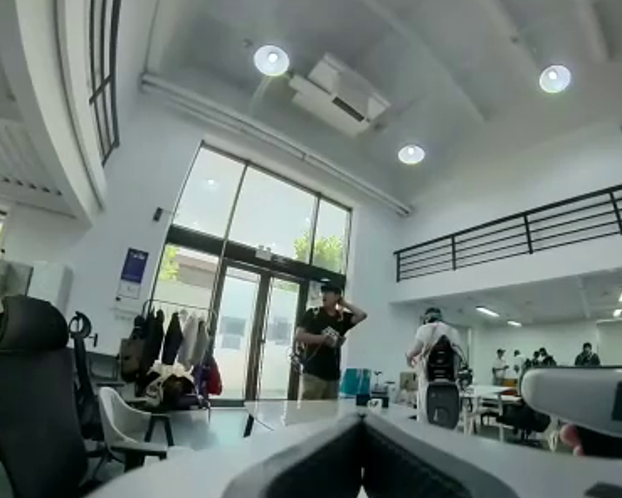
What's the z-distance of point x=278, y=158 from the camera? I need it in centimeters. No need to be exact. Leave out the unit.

492

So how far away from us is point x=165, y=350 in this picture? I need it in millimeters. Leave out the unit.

3088

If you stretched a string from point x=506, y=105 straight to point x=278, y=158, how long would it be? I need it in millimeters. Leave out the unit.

4597

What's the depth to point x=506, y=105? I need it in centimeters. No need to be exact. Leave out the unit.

383

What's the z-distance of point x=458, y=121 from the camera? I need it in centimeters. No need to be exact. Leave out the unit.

458

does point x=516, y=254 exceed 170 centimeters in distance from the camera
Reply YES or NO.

YES

